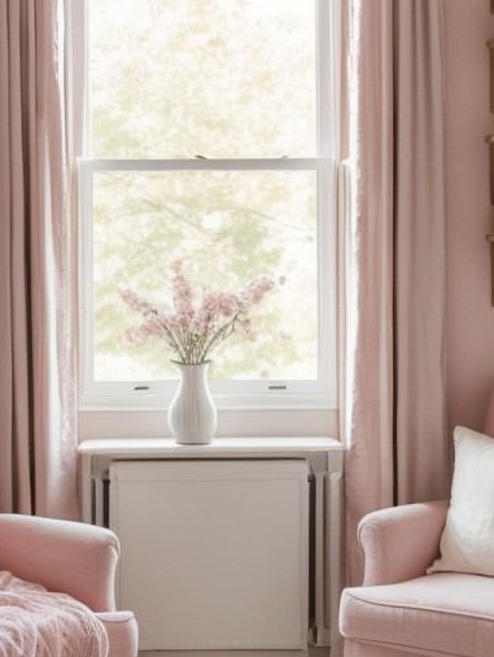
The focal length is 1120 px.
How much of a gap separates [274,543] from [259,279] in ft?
2.51

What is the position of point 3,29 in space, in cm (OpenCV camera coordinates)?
(-70, -86, 319)

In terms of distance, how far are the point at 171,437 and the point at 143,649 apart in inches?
24.8

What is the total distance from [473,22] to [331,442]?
1326mm

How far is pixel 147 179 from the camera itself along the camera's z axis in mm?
3447

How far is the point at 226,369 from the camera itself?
11.4 feet

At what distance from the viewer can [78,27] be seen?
3381 millimetres

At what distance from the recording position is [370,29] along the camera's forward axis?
3274mm

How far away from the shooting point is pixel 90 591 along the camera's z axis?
280 cm

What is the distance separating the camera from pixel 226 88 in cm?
345

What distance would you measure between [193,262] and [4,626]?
4.42ft

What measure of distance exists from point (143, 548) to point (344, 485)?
24.3 inches

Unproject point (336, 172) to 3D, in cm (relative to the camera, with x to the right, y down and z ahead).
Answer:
(27, -48, 344)

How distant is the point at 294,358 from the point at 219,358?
0.23m

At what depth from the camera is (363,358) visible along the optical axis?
129 inches

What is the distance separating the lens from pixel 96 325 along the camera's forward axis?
3442 millimetres

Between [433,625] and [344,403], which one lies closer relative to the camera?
[433,625]

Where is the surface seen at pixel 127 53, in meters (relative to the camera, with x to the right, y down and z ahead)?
(-0.37, -0.84, 3.43)

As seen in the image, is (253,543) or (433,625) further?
(253,543)

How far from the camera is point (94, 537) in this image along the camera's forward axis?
111 inches
